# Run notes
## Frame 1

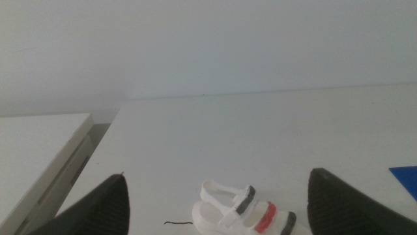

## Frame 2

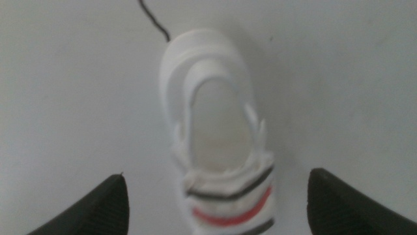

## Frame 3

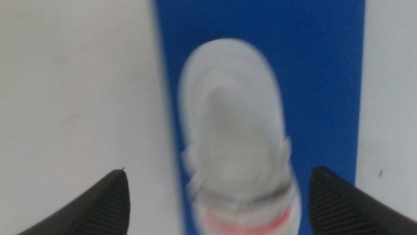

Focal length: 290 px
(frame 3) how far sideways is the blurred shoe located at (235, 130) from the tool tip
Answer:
right: 10 millimeters
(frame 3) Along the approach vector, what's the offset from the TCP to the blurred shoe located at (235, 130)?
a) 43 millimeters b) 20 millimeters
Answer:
a
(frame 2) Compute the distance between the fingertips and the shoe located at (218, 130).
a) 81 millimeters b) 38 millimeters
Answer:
b
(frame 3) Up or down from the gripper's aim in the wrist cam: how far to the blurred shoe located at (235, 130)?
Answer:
up: 7 millimeters
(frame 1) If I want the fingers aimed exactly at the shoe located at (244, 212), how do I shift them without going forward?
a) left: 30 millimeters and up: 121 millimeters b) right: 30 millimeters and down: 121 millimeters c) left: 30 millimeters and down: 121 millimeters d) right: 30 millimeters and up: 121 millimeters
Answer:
b
